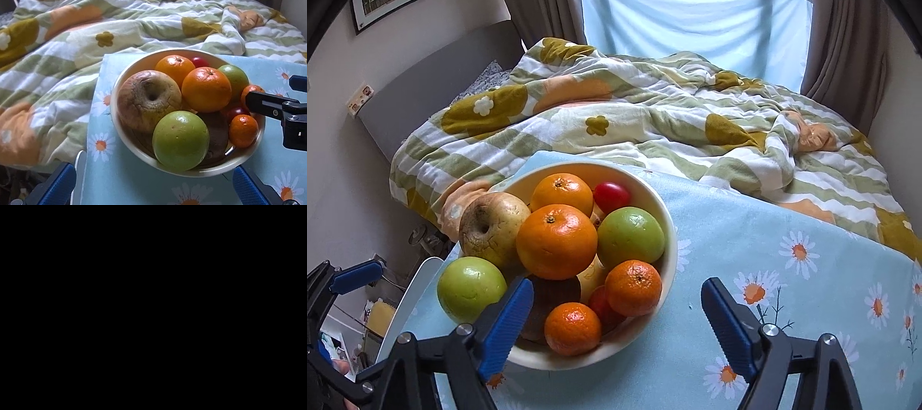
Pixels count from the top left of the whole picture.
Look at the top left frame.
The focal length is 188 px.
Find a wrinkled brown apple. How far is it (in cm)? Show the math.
Position in the image: (147, 97)
Endpoints: (122, 123), (171, 78)
Apparent span = sqrt((171 - 122)^2 + (123 - 78)^2) = 67 px
Real span: about 7.1 cm
Distance from the camera = focal length * real span / apparent span = 188 * 7.1 / 67 = 19.9 cm
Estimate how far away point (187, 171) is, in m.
0.17
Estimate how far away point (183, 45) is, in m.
0.66
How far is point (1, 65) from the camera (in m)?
0.53
